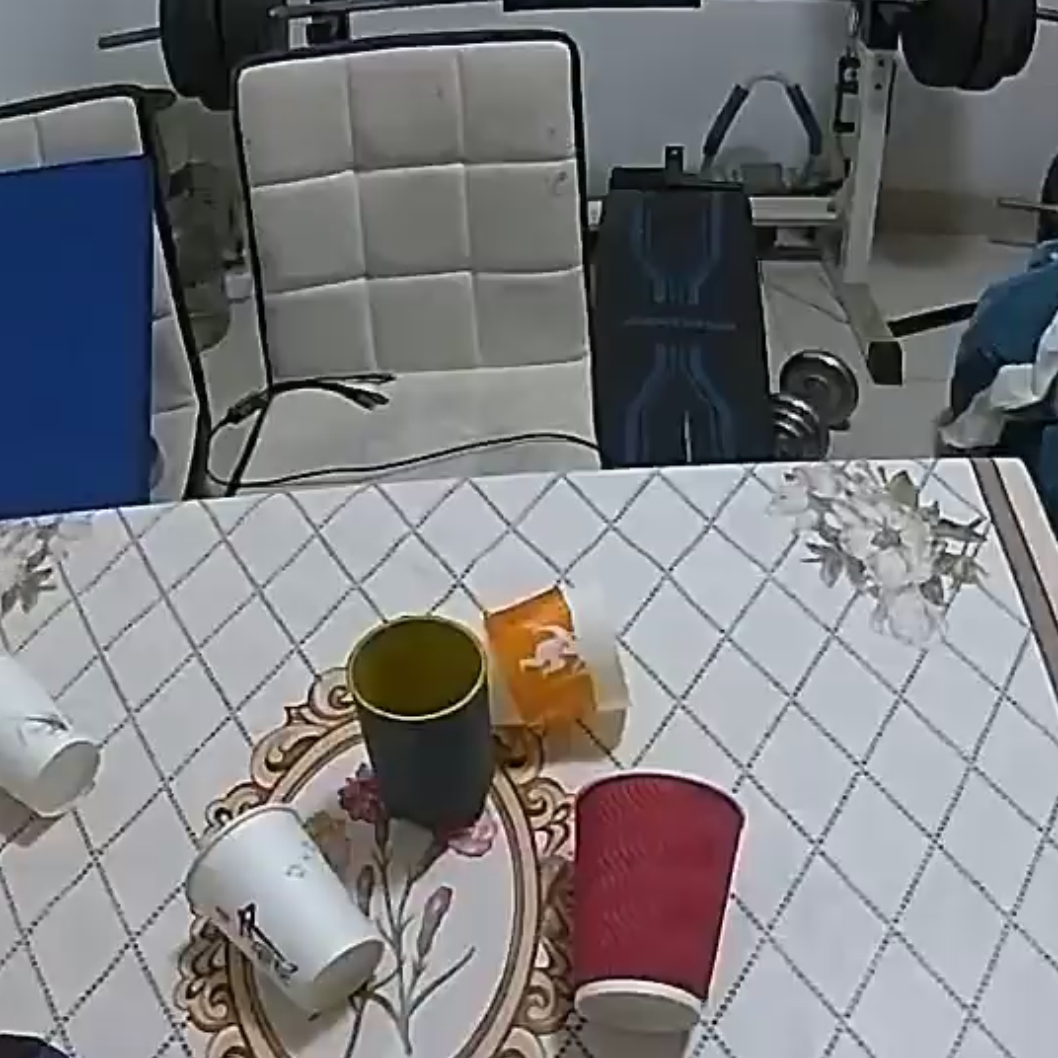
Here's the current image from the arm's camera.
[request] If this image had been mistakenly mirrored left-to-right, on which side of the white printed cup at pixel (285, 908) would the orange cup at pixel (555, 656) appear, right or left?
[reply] left
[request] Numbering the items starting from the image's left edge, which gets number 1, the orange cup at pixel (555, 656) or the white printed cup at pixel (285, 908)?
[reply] the white printed cup
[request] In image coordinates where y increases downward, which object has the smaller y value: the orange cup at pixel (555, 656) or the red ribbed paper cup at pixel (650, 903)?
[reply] the orange cup
